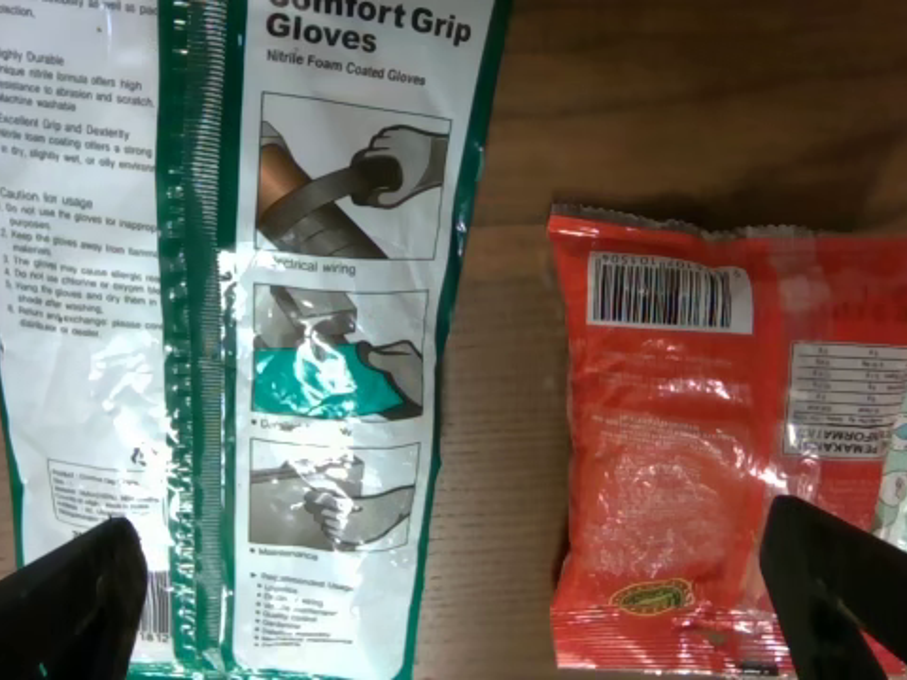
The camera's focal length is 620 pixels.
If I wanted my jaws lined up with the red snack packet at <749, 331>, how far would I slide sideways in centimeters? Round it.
right 8

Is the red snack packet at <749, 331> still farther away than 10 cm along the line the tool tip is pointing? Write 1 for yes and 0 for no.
0

